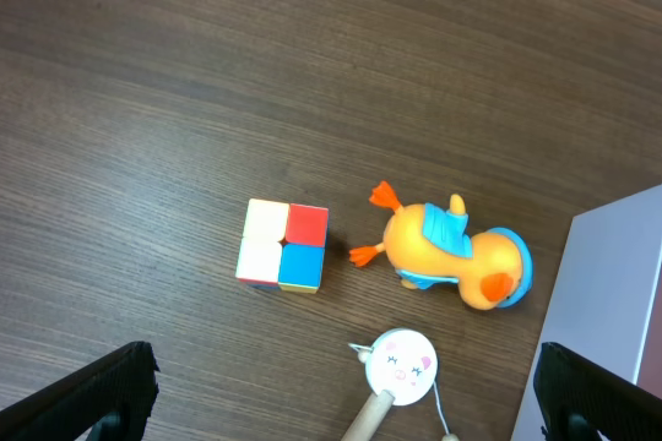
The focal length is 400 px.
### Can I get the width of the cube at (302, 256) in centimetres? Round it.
It's about 2 centimetres across.

